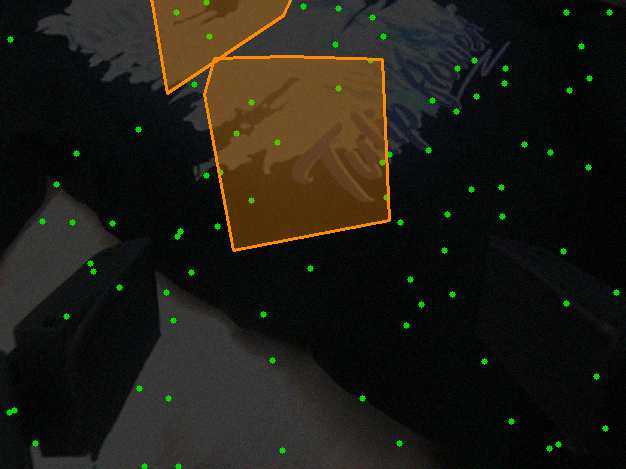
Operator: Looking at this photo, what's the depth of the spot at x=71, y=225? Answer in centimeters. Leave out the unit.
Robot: 15.0
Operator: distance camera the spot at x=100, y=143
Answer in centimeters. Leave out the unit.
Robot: 15.5
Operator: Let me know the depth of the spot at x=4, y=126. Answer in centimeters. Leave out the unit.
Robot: 15.3
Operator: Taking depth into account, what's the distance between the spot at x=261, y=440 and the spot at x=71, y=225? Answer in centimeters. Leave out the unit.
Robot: 10.3
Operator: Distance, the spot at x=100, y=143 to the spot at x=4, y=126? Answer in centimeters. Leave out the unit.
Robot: 3.9
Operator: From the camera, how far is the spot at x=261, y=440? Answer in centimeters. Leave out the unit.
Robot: 11.9
